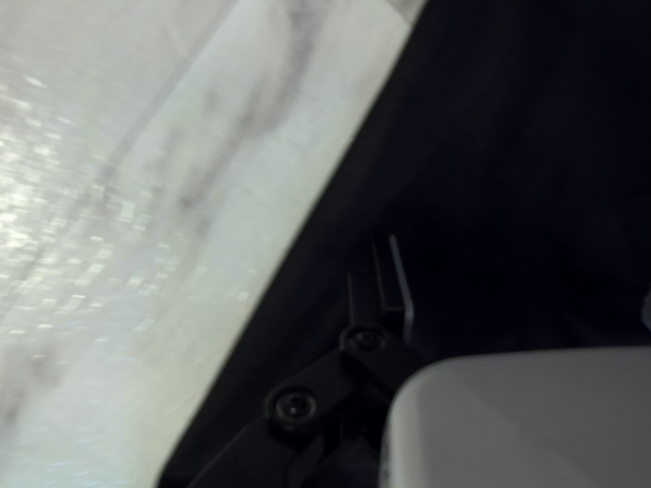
The segment joining the surface at <153, 85> and the surface at <194, 263> has a length of 2.3 in.
The depth of the surface at <375, 62> is 6.1 in.
Of the surface at <458, 399> and the surface at <313, 88>, the lower depth value goes to the surface at <458, 399>.
The range from the camera to the surface at <194, 263> is 6.4 in.
From the viewpoint of this photo, the surface at <390, 256> is 5.0 in away.
Seen from the camera, the surface at <144, 219> lies at a depth of 6.0 in.
Along the camera's viewing axis, the surface at <153, 85> is 5.5 in out.
